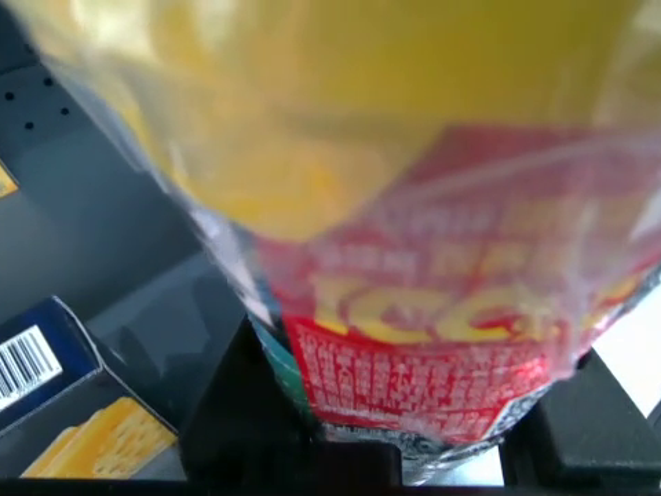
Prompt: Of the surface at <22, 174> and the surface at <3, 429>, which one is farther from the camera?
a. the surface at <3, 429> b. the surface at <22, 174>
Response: b. the surface at <22, 174>

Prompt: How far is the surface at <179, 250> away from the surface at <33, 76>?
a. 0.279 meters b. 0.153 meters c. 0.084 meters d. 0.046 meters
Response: b. 0.153 meters

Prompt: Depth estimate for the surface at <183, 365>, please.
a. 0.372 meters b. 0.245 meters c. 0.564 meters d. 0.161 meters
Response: b. 0.245 meters

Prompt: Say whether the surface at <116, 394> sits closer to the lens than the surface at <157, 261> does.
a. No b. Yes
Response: b. Yes

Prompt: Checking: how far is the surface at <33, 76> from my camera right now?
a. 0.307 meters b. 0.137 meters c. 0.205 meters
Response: a. 0.307 meters

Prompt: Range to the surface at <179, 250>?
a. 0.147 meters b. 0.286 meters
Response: b. 0.286 meters

